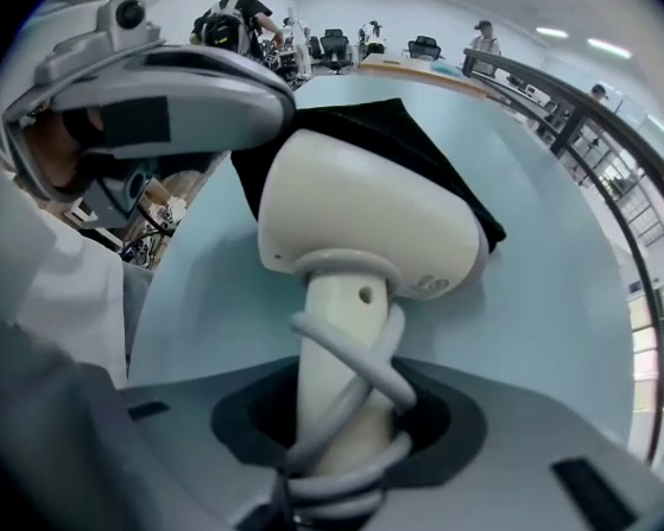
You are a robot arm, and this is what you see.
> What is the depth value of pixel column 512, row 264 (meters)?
Roughly 0.139 m.
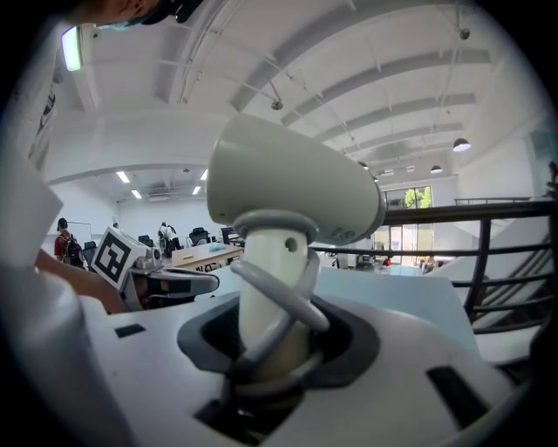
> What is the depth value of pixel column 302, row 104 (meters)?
Roughly 2.649 m.
